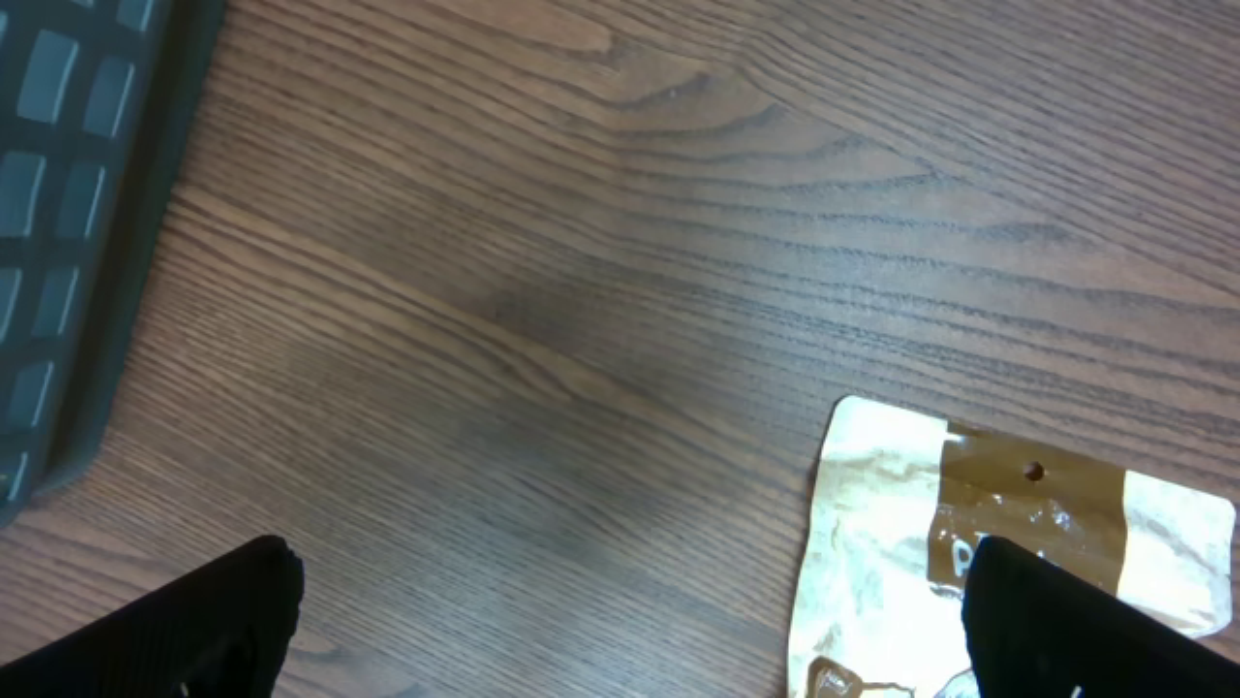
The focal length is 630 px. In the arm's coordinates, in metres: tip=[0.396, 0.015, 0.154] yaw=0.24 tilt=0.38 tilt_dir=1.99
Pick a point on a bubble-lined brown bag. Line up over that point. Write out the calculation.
Bubble-lined brown bag: pixel (927, 485)
Where the gripper would land: (647, 402)
Offset right in the image ≈ 0.111 m
Offset up in the image ≈ -0.030 m
Image right, in the arm's axes = (cos(yaw), sin(yaw)) = (cos(0.24), sin(0.24)) = (0.971, 0.238)
Image up, in the arm's axes = (-sin(yaw), cos(yaw)) = (-0.238, 0.971)
Move = offset right * image right + offset up * image up = 0.111 * (0.971, 0.238) + (-0.030) * (-0.238, 0.971) = (0.115, -0.003) m
New position = tip + move = (0.396, 0.015) + (0.115, -0.003) = (0.511, 0.012) m
Length of the move = sqrt(0.115^2 + (-0.003)^2) = 0.115 m
Lined up before moving (within 0.02 m)? 0.115 >= 0.02, so no
